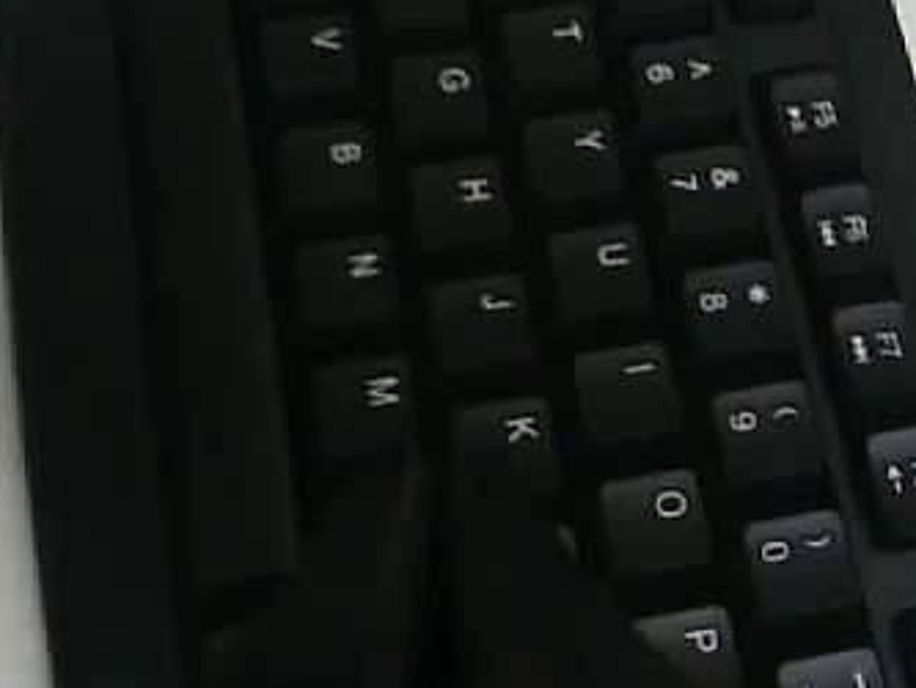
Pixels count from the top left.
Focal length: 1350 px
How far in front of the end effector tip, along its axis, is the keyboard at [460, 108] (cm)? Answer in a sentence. The keyboard at [460, 108] lies ahead of the gripper tips, along the gripper axis, by 10.6 cm.
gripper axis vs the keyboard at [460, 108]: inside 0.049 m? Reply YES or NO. YES
